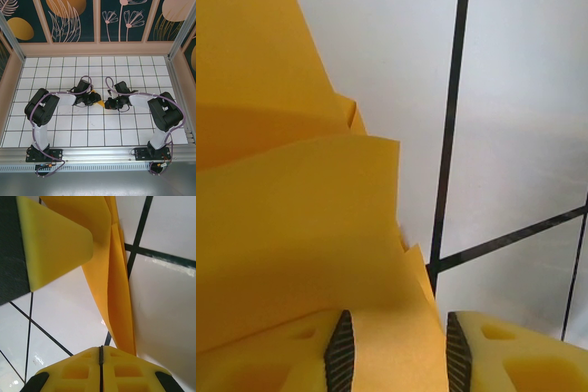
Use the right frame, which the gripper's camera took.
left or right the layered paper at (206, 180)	left
